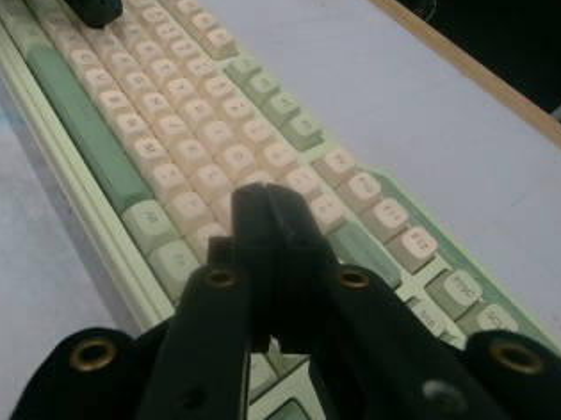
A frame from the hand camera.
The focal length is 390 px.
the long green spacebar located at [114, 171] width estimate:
1.8 centimeters.
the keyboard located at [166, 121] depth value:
20.2 centimeters.
